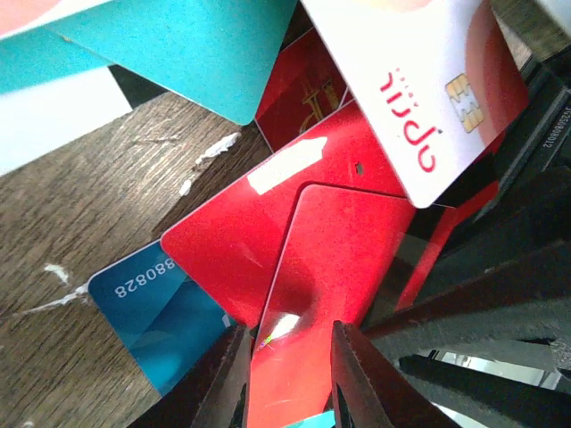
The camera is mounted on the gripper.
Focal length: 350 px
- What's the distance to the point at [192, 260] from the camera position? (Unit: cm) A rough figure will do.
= 8
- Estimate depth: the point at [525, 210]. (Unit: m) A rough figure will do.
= 0.10
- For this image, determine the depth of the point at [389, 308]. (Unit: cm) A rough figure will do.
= 11
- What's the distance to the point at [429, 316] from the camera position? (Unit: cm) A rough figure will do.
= 9
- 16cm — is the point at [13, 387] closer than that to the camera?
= Yes.
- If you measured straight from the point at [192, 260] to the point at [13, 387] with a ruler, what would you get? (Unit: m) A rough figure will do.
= 0.04
